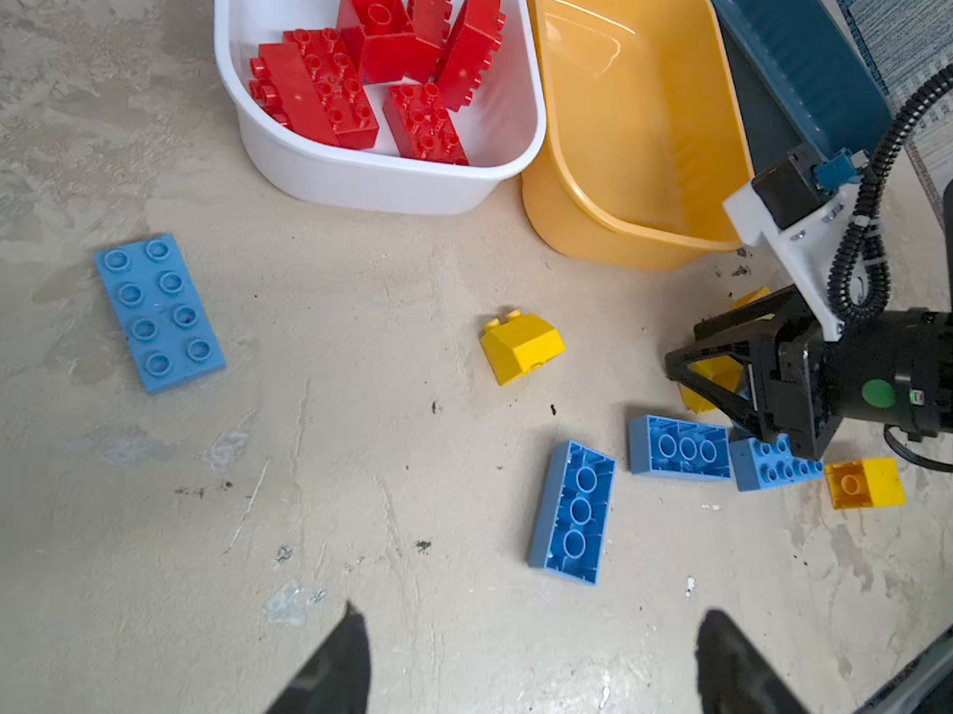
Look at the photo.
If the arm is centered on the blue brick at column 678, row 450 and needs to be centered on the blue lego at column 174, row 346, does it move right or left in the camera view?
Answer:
left
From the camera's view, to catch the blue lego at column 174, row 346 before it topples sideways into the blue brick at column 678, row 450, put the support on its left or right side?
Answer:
right
